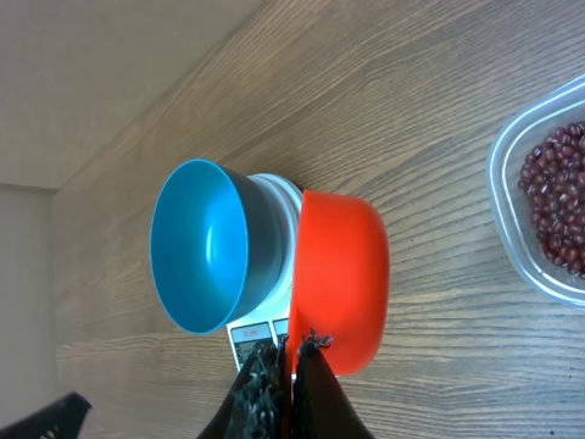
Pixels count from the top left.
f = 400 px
what is distance of the spot at pixel x=196, y=264 to the camera
No need to be exact.

roughly 0.45 meters

how far away is the spot at pixel x=78, y=274 from the camera in this shot
No need to be exact.

roughly 0.86 meters

Distance between the spot at pixel x=278, y=253 and the spot at pixel x=540, y=242 please
No need to be exact.

roughly 0.21 meters

Given 0.9 meters, is the spot at pixel x=278, y=253 nearer the camera than that? Answer yes or no.

yes

From where the camera is, is the spot at pixel x=407, y=372 the more distant one compared to the spot at pixel x=540, y=242? Answer yes or no.

yes

Of the two, the spot at pixel x=496, y=71 and the spot at pixel x=564, y=266, which is closest to the camera?

the spot at pixel x=564, y=266

